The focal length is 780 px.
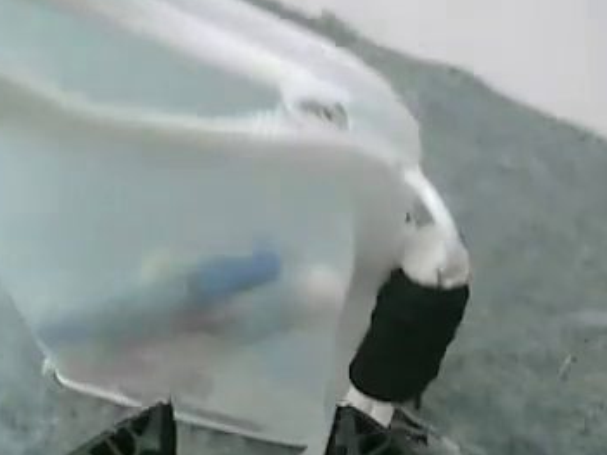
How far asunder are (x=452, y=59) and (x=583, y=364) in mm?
237

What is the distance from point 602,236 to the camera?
0.389 metres

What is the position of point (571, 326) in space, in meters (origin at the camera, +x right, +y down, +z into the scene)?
(0.115, 0.043, 0.345)

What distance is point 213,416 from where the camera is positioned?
28.9 centimetres

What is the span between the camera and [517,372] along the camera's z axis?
1.066 feet

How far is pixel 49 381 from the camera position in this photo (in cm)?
31.2

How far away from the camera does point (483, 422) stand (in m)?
0.306

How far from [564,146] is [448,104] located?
68mm

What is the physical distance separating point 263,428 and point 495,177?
20.1cm

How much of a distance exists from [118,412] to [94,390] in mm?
13

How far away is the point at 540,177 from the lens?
41.9 cm

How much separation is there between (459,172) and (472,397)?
14.2 cm

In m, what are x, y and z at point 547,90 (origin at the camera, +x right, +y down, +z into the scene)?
(0.140, -0.078, 0.469)

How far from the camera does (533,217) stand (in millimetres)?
395

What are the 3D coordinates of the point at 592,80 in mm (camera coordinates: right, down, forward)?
(159, -81, 454)

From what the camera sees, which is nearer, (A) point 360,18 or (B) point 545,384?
(B) point 545,384

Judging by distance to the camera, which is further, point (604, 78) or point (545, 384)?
point (604, 78)

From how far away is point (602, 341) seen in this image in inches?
13.39

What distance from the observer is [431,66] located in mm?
496

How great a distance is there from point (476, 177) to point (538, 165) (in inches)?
1.43
